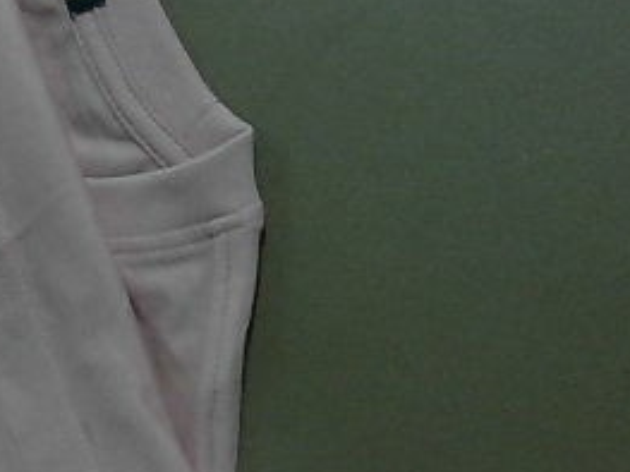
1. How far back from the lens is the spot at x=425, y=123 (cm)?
27.6 centimetres.
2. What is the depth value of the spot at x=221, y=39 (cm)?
28.5 centimetres.
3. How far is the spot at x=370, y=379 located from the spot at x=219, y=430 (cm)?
4.1 centimetres.
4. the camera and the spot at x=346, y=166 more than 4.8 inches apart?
Yep.
